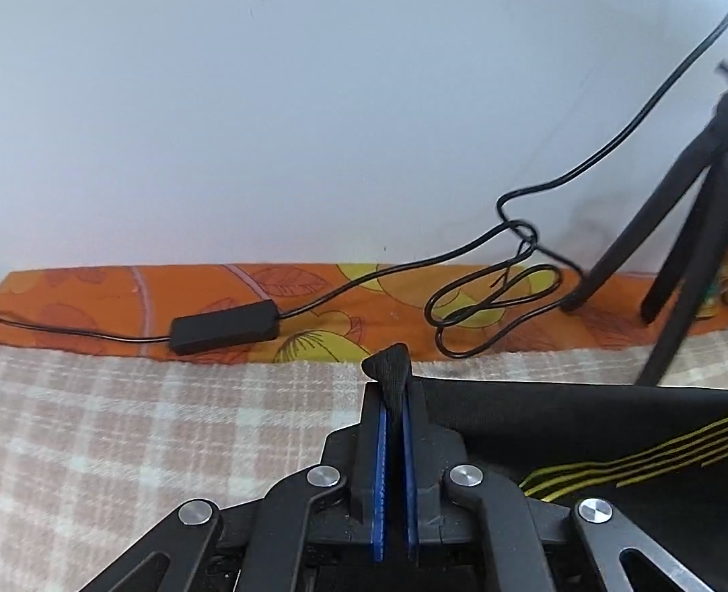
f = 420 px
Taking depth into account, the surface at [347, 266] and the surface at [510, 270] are 11.7 cm apart.
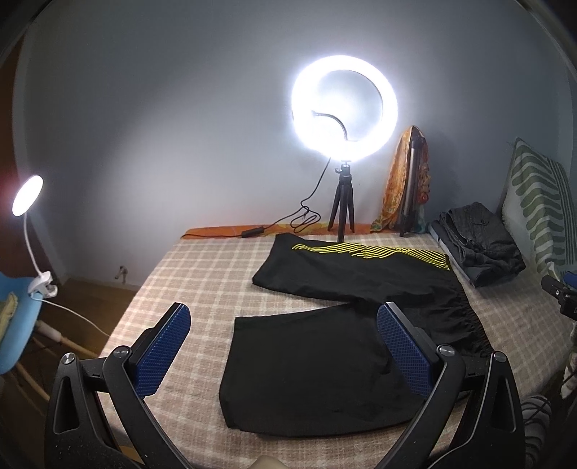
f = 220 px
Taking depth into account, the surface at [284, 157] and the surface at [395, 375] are 57.3 cm apart.
